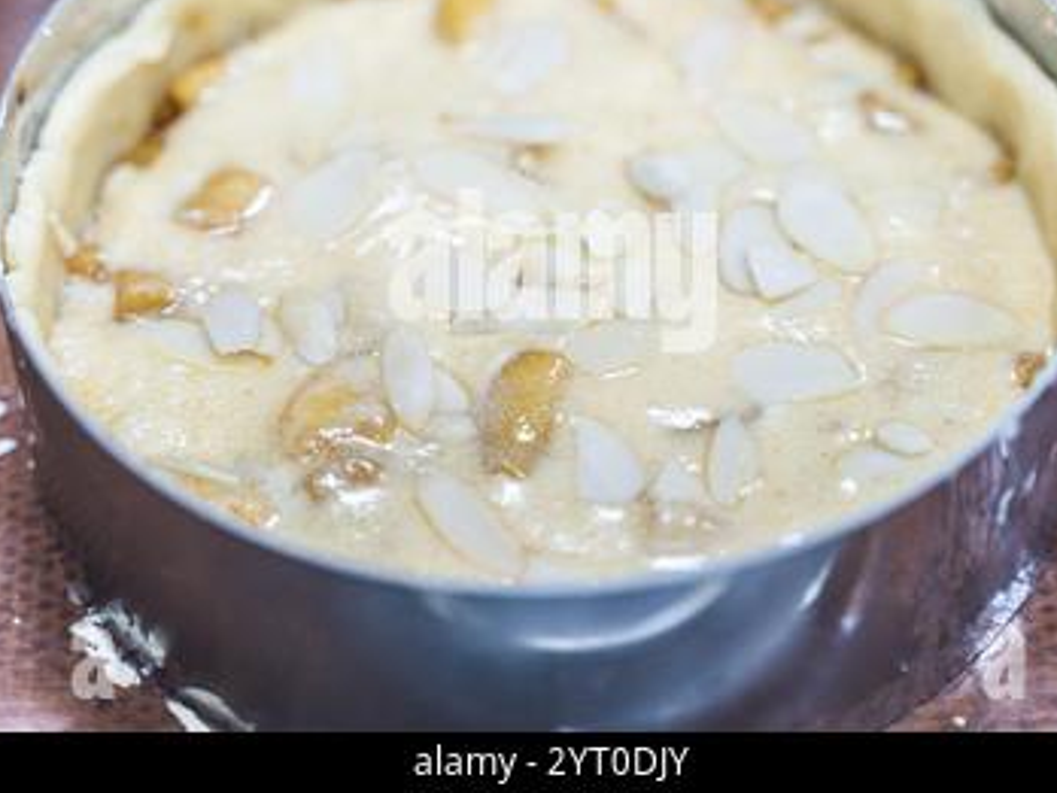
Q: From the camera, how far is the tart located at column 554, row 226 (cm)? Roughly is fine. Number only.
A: 50
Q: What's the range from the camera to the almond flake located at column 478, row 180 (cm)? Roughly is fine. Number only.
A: 51
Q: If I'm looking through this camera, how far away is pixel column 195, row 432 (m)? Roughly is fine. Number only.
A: 0.47
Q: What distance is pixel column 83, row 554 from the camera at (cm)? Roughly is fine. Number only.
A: 47
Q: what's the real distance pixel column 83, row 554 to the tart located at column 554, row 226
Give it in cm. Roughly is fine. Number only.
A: 9
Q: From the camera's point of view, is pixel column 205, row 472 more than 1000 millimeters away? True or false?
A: False.
